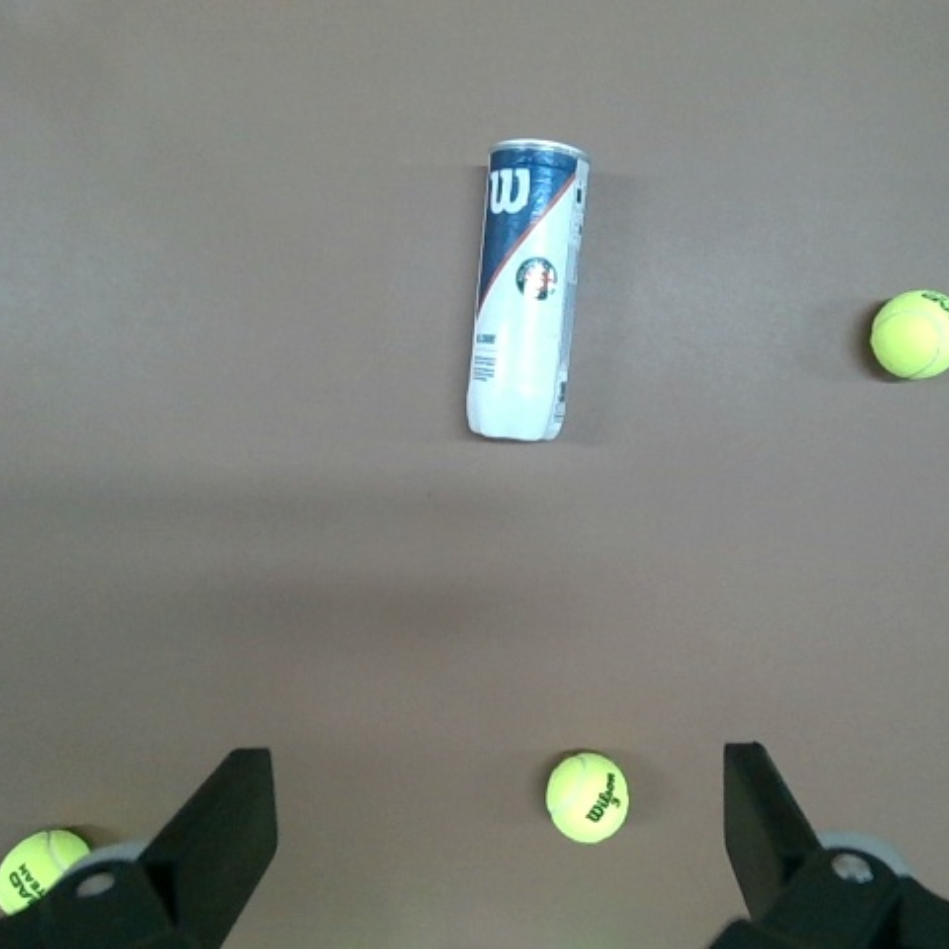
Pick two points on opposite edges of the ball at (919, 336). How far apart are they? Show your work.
True size ~ 6.5 cm
Opposite edges: (919, 291), (919, 378)
Size in pixels = 378 - 291 = 87 px
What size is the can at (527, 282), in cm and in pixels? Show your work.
True size ~ 20.7 cm
Opposite edges: (513, 438), (541, 140)
Size in pixels = sqrt((541 - 513)**2 + (438 - 140)**2) = 299 px
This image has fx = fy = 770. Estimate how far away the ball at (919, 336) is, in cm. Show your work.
Depth = focal length * true size / size in pixels = 770 * 6.5 / 87 = 57.5 cm
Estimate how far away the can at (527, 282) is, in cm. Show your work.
Depth = focal length * true size / size in pixels = 770 * 20.7 / 299 = 53.3 cm
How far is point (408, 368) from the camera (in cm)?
62.0
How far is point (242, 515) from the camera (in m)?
0.635
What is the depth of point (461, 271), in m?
0.610
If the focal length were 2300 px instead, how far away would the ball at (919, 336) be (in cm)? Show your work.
Depth = focal length * true size / size in pixels = 2300 * 6.5 / 87 = 171.8 cm
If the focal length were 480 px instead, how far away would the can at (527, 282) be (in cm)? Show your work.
Depth = focal length * true size / size in pixels = 480 * 20.7 / 299 = 33.2 cm
